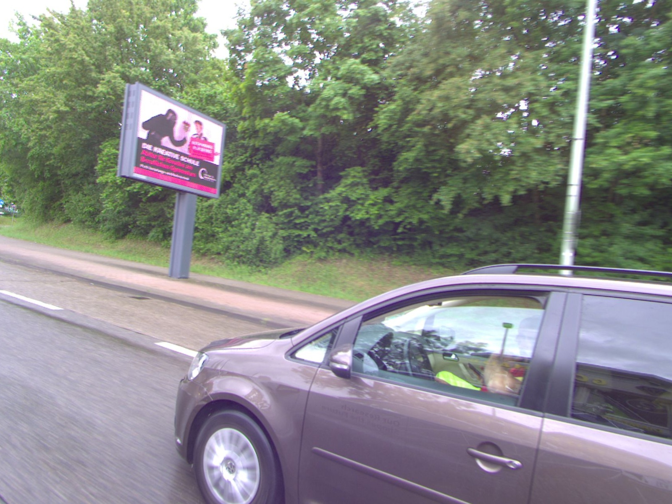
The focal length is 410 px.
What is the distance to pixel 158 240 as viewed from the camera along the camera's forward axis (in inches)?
940

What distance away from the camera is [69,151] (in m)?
22.4

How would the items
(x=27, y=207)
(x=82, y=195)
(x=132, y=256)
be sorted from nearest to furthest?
(x=132, y=256) < (x=82, y=195) < (x=27, y=207)

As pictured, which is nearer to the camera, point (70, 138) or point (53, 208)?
point (70, 138)

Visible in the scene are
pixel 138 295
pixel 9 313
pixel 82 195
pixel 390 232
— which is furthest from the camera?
pixel 82 195

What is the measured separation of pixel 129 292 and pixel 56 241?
21.0 m

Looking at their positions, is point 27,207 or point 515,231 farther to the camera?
point 27,207

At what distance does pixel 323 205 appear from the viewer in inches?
729

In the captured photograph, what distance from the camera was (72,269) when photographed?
13841mm

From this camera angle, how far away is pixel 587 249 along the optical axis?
42.5 ft

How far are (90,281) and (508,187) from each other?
1233cm

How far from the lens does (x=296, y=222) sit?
727 inches

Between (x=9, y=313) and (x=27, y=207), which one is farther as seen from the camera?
(x=27, y=207)

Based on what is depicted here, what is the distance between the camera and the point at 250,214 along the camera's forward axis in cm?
1947

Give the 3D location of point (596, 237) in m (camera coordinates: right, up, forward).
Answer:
(8.21, 0.42, 13.56)

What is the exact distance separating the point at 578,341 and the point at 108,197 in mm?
25989

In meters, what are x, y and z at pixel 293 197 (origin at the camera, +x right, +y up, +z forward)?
(-1.83, 2.25, 17.79)

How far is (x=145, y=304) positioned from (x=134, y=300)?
21.9 inches

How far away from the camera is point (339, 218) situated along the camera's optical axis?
1804 cm

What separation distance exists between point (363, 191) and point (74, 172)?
23.1 meters

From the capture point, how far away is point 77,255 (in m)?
18.8

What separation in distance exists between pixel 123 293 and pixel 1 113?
26213mm

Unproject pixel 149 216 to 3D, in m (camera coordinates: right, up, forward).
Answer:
(-10.30, 1.86, 22.43)
